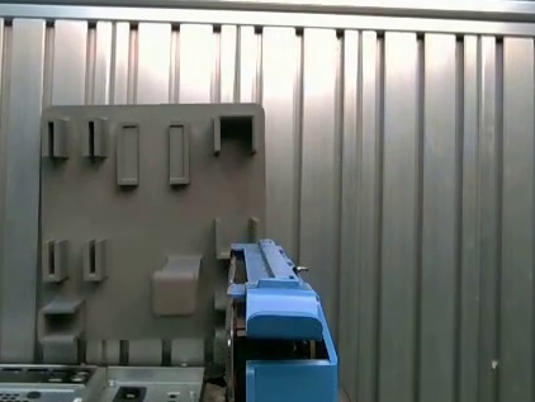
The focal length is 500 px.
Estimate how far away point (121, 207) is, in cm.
46.4
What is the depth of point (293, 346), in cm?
11.4
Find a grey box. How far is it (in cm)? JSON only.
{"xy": [155, 187], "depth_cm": 46.5}
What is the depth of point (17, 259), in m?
0.464
